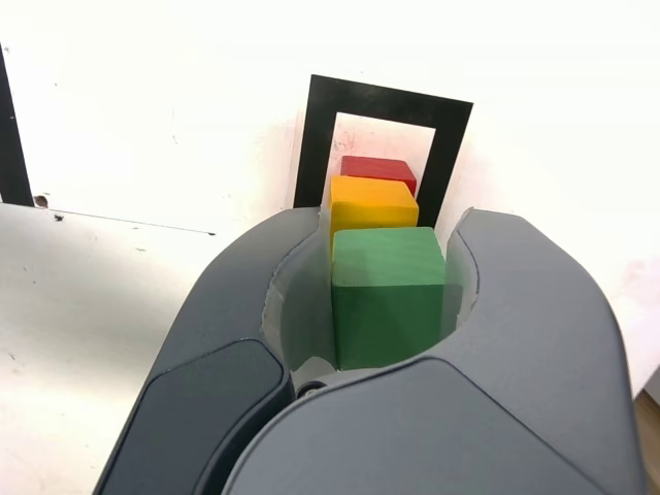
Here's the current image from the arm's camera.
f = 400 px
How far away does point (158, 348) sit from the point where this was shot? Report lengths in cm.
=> Around 32.0 cm.
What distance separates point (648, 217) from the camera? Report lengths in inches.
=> Roughly 10.8 in.
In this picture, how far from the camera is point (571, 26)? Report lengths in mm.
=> It's 219 mm away.
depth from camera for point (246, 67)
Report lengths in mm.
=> Approximately 226 mm.
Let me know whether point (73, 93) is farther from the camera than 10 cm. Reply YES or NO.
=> YES
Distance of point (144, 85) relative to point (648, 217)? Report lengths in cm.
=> My estimate is 33.6 cm.
